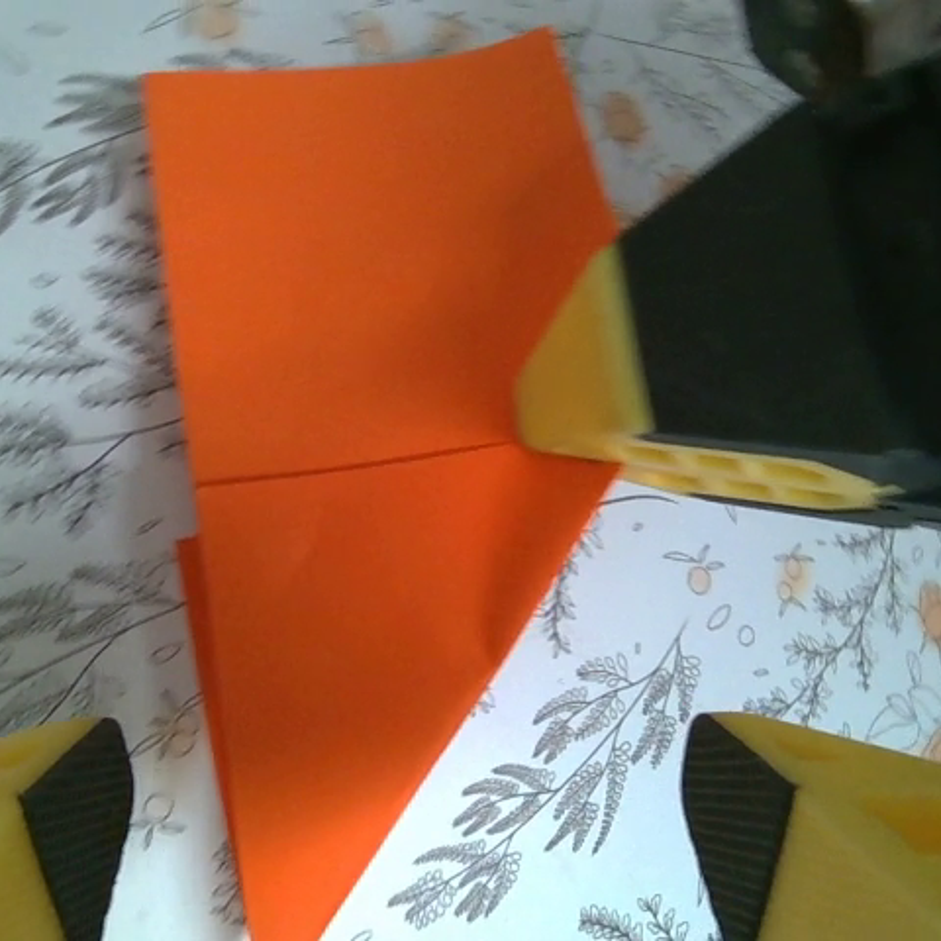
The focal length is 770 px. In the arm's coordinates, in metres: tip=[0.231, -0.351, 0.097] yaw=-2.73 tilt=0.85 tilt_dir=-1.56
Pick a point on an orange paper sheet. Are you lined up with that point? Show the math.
Orange paper sheet: pixel (381, 226)
Going straight down, the gripper lands at: (273, 739)
Error right in the picture ≈ 0.023 m
Error up in the picture ≈ 0.122 m
Picture right, in the arm's axes = (cos(yaw), sin(yaw)) = (cos(-2.73), sin(-2.73)) = (-0.916, -0.400)
Picture up, in the arm's axes = (-sin(yaw), cos(yaw)) = (0.400, -0.916)
Move = error right × picture right + error up × picture up = 0.023 × (-0.916, -0.400) + 0.122 × (0.400, -0.916) = (0.028, -0.121) m
New position = tip + move = (0.231, -0.351) + (0.028, -0.121) = (0.259, -0.472) m
Distance to move = √(0.028² + (-0.121)²) = 0.124 m
Lined up (within 0.02 m)? 0.124 ≥ 0.02, so no
